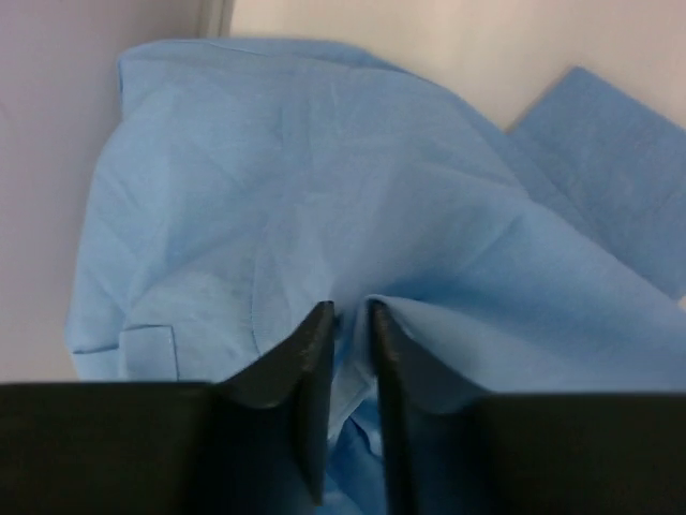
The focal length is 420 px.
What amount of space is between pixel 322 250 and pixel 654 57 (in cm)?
16.4

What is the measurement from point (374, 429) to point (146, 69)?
246 millimetres

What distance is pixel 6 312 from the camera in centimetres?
25.2

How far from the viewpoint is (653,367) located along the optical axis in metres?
0.15

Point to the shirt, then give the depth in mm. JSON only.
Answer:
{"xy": [323, 182], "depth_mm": 216}

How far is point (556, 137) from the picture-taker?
7.42 inches

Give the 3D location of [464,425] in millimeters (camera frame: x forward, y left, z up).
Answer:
(34, -10, -14)

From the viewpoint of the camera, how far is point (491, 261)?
0.16 meters

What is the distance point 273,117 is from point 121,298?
15.2 centimetres

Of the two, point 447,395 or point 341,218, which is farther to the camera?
point 341,218

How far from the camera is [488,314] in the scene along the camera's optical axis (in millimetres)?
157

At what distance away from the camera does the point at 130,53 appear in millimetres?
260

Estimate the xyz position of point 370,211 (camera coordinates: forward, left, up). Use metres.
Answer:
(0.187, -0.010, 0.021)

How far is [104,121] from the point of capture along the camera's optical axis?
0.882 ft

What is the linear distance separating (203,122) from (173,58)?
4.4 centimetres

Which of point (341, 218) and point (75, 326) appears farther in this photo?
point (75, 326)

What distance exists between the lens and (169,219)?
25.4cm
